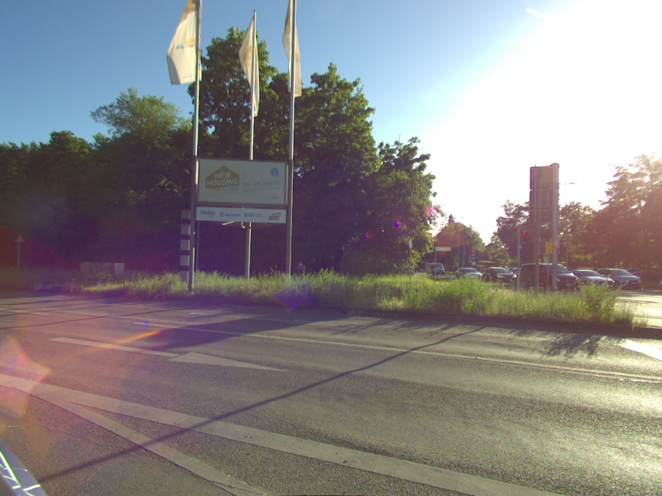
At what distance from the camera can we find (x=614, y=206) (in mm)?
72814

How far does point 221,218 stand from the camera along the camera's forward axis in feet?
45.3

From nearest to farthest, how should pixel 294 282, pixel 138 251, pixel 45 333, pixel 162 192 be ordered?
1. pixel 45 333
2. pixel 294 282
3. pixel 138 251
4. pixel 162 192

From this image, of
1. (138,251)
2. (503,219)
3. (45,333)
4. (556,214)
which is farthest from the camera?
(503,219)

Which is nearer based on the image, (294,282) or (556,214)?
(294,282)

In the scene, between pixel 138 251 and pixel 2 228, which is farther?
pixel 2 228

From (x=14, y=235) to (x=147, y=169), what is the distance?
18.8 m

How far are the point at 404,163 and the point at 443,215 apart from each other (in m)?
6.64

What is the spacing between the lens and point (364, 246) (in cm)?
3289

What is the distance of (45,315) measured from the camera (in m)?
10.1

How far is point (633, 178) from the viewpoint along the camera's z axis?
232 feet

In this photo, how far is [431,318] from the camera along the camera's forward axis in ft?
31.7

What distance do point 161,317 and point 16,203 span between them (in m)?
42.1

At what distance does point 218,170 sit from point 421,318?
829cm

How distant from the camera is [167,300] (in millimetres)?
13075

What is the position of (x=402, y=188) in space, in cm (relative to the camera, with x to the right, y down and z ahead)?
(577, -466, 3333)

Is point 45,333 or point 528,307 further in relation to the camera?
point 528,307

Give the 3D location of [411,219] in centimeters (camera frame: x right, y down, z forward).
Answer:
(678, -232, 3502)

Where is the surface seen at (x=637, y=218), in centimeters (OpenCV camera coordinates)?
(4965, -464, 6750)

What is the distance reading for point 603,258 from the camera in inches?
3168

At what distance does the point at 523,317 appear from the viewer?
29.4ft

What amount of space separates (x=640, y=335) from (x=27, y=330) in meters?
11.8

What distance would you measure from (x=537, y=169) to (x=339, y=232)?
15001 millimetres
